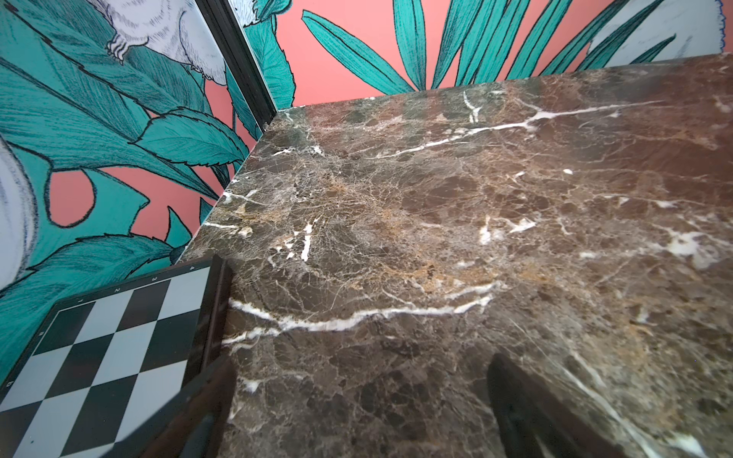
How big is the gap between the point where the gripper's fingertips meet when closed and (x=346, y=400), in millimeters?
74

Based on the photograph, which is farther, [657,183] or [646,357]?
[657,183]

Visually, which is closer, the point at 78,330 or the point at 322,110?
the point at 78,330

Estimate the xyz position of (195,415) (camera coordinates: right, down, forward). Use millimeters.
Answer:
(-47, 52, 74)

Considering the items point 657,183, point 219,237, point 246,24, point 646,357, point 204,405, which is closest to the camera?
point 204,405

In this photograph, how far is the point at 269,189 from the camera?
0.301 m

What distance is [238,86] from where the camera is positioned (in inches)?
17.09

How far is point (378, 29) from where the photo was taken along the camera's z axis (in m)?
0.365

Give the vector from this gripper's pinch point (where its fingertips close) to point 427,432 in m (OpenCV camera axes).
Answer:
(0.035, 0.052, 0.039)

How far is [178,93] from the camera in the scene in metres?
0.333

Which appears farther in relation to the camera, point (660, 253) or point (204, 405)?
point (660, 253)

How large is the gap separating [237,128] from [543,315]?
1.532 ft

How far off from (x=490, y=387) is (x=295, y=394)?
117 millimetres

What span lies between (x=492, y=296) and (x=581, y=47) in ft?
1.216

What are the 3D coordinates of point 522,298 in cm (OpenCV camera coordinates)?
(10.4, 4.6, 16.4)

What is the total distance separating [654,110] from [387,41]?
310 mm

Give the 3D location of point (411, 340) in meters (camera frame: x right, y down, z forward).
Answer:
(0.033, 0.070, 0.164)

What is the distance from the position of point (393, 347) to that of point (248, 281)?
0.134 metres

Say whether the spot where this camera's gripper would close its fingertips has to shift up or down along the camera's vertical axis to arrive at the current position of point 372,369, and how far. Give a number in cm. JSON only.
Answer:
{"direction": "down", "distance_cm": 3.4}

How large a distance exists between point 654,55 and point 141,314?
0.618m

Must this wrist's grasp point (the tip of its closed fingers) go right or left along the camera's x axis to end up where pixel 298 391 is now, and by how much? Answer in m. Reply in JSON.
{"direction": "left", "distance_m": 0.038}

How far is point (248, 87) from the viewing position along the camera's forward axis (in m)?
0.440

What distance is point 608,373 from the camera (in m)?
0.133

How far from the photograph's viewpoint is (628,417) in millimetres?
121

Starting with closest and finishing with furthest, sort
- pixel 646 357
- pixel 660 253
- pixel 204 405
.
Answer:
pixel 204 405, pixel 646 357, pixel 660 253

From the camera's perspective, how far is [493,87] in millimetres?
332

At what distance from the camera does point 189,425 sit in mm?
71
